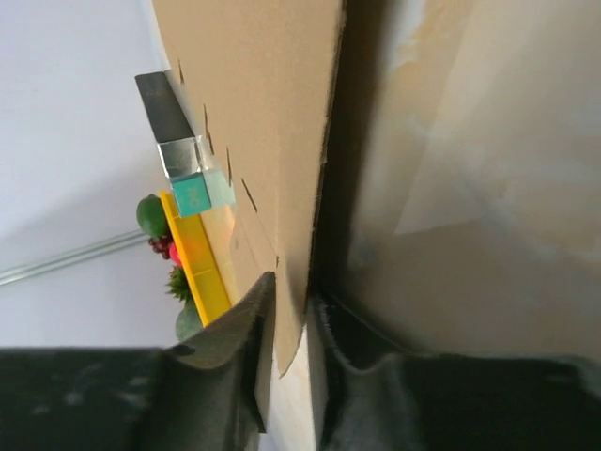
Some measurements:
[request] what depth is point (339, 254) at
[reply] approximately 11.6 cm
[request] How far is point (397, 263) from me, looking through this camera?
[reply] approximately 8.6 cm
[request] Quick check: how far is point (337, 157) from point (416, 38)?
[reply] approximately 4.1 cm
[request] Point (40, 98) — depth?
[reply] approximately 54.8 cm
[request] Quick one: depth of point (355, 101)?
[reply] approximately 8.1 cm
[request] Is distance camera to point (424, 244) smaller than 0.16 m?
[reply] yep
